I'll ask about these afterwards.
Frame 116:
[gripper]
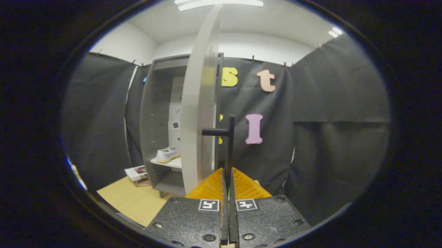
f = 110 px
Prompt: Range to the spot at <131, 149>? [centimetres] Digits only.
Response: 91.4

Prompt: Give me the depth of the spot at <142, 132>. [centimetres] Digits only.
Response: 42.5

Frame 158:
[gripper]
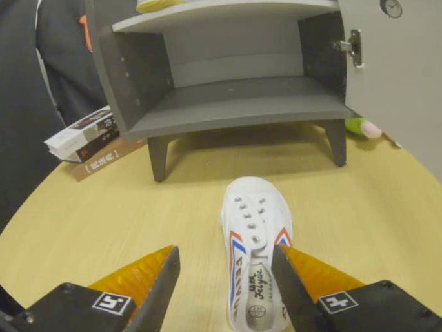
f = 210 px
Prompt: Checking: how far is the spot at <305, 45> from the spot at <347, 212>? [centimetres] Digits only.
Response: 45.0

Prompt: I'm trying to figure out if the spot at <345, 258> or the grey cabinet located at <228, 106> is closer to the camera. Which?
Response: spot at <345, 258>

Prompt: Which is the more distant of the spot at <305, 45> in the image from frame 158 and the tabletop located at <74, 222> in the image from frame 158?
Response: spot at <305, 45> in the image from frame 158

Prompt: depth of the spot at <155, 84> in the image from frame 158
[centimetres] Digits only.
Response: 40.7

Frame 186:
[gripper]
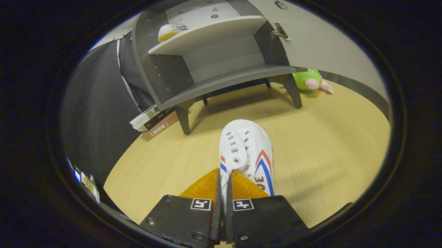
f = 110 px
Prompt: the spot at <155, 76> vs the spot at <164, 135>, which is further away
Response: spot at <164, 135>

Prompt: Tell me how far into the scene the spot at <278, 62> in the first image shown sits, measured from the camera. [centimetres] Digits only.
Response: 97.4

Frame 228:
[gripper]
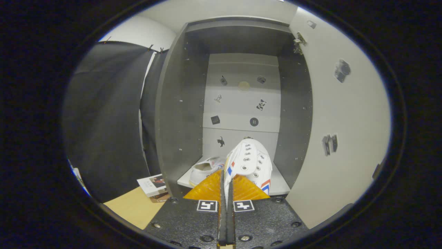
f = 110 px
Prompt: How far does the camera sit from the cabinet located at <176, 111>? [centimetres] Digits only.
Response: 28.3

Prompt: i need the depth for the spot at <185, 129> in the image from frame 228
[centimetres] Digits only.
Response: 34.4

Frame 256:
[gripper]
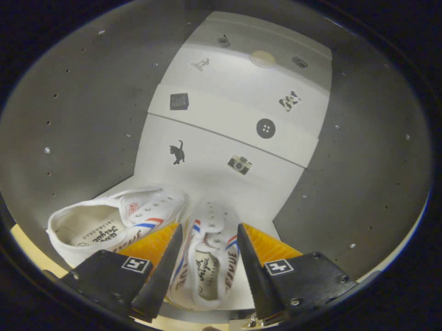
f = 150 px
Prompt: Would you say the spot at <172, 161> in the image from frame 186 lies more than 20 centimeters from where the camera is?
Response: yes

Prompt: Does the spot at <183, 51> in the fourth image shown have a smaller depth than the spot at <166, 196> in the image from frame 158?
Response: yes

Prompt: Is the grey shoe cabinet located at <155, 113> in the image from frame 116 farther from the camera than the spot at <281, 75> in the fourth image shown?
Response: yes

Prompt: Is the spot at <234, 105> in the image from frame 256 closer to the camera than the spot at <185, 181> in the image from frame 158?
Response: yes

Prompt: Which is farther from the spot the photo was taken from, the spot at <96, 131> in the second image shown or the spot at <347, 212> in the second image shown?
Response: spot at <96, 131> in the second image shown

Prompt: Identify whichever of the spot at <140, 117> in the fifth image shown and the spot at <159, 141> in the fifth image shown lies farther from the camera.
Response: spot at <159, 141> in the fifth image shown

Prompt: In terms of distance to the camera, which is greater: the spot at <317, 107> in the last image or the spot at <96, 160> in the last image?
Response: spot at <317, 107> in the last image

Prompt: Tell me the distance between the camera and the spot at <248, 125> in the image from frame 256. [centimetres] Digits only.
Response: 26.4

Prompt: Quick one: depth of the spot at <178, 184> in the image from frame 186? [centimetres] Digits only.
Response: 17.9

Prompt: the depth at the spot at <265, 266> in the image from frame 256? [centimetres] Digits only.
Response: 6.7

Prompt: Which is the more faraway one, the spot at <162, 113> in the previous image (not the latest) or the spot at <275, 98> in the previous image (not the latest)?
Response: spot at <275, 98> in the previous image (not the latest)

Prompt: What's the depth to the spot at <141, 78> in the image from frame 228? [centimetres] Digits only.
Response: 70.3

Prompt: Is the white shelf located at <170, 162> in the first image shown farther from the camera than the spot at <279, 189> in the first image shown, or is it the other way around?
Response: spot at <279, 189> in the first image shown

